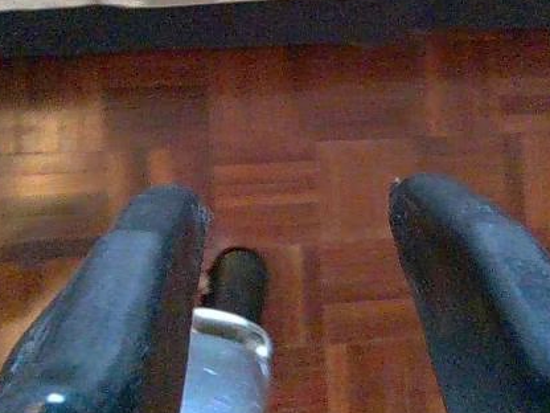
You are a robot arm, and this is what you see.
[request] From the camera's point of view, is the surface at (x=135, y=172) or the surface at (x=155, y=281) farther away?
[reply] The surface at (x=135, y=172).
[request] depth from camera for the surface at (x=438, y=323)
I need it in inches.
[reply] 3.3 inches.
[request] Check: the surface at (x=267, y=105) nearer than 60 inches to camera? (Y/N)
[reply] Y.
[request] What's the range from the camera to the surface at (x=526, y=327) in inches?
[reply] 2.3 inches.
